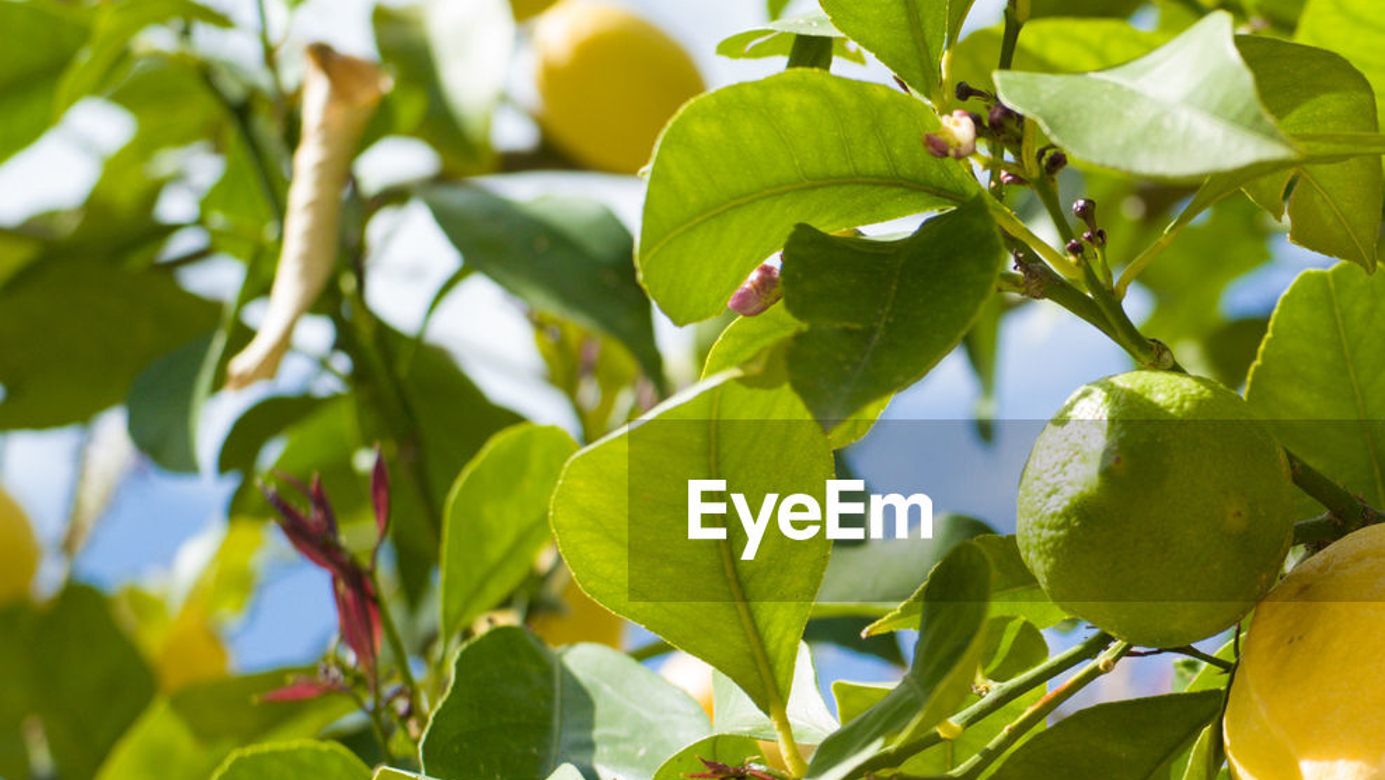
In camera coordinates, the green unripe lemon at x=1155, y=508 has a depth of 42 cm.
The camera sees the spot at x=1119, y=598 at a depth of 43 cm.
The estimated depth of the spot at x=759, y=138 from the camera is 44 cm.
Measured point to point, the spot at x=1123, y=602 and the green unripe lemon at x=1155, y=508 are 2 cm apart.
